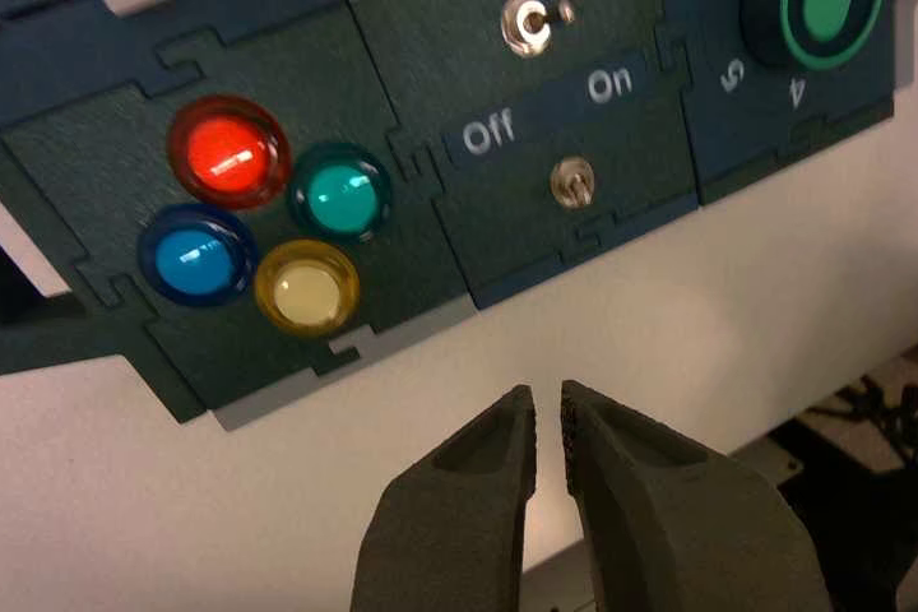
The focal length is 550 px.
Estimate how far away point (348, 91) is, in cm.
16.8
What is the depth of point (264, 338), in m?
0.187
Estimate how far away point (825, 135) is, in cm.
23.1
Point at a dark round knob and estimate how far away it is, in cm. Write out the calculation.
Pixel: (807, 35)
Endpoints: (743, 35), (870, 35)
Apparent size = 870 - 743 = 127 px
Actual size ≈ 4.4 cm
Distance from the camera = focal length * actual size / apparent size = 550 * 4.4 / 127 = 19.1 cm
